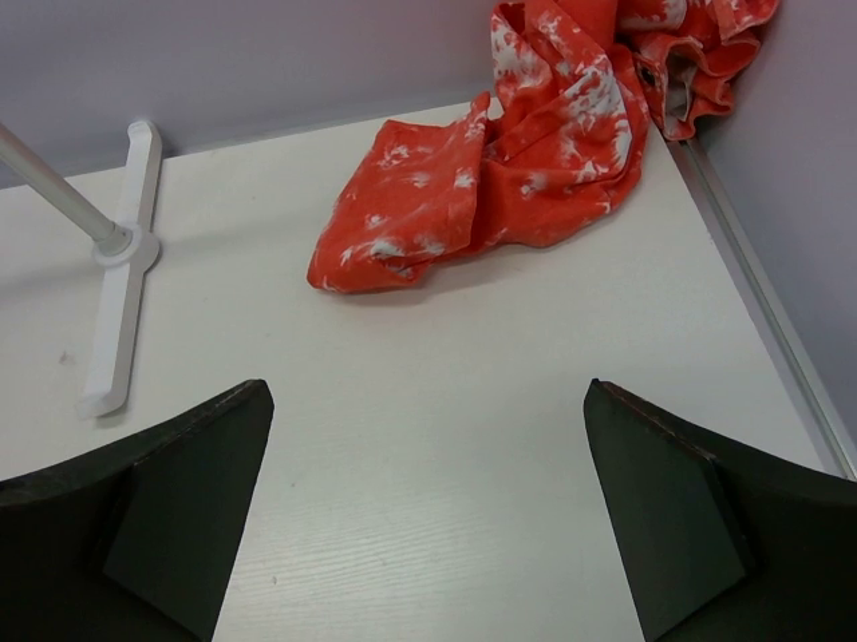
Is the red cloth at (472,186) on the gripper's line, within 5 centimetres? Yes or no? No.
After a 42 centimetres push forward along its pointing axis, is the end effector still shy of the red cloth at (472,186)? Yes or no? No.
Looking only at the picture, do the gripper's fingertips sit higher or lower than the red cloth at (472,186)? Lower.
